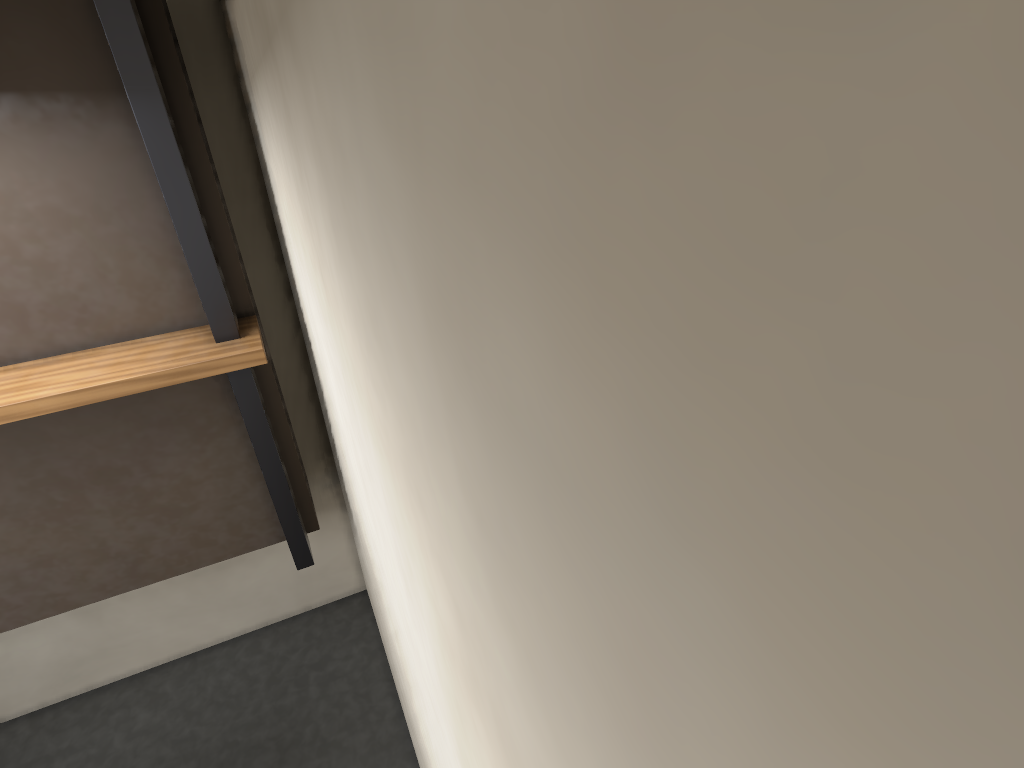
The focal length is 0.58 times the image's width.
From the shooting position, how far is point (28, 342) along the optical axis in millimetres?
1216

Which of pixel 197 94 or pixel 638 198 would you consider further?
pixel 197 94

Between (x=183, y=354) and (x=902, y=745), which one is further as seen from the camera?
(x=183, y=354)

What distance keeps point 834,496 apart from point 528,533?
0.433 ft

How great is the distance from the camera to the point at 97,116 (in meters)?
1.061

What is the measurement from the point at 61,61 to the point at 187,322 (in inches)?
20.33

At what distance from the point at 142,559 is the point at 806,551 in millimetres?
1918

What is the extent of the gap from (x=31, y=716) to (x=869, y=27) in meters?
2.994

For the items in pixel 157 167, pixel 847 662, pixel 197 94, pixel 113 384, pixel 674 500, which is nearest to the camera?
pixel 847 662

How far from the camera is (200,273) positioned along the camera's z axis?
3.914ft

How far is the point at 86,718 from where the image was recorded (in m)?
2.151

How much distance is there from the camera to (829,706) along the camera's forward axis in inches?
3.34

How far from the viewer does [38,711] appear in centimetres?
217.0

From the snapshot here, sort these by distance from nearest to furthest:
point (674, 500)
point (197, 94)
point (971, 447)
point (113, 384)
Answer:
point (971, 447) → point (674, 500) → point (113, 384) → point (197, 94)

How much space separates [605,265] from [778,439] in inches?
1.79

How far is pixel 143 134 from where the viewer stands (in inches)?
40.47

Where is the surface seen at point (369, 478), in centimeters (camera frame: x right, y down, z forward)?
(-18.6, 12.3, 78.8)

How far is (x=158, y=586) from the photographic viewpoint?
208.9 centimetres

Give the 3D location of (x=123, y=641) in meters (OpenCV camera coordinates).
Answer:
(-1.393, 0.923, 2.163)

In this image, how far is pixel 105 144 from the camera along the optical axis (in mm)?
1088

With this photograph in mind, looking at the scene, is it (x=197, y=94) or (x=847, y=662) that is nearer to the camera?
(x=847, y=662)

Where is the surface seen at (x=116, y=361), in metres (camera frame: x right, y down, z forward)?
(-0.809, -0.046, 1.234)

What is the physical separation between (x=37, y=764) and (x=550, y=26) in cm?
284.6
